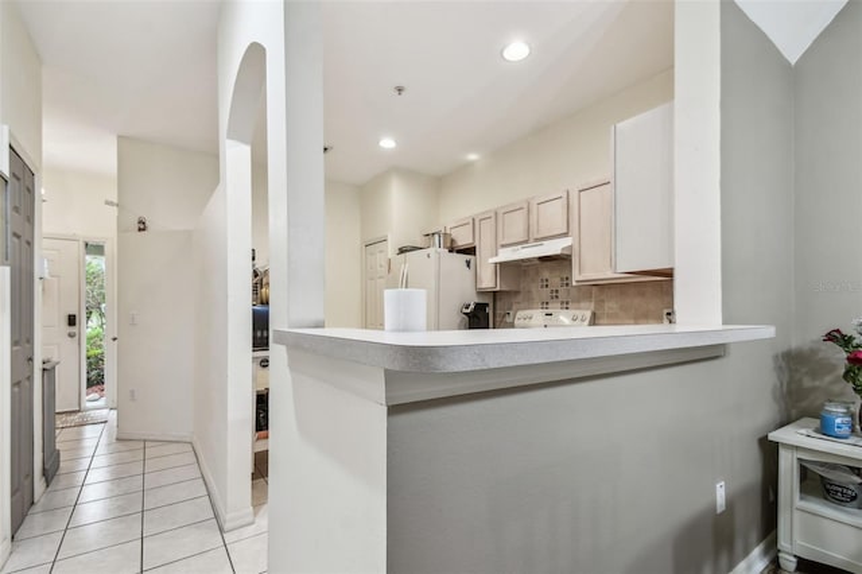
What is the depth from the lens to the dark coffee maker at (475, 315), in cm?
408.6
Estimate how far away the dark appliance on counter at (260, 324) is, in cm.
291.0
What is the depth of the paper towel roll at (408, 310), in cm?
98.9
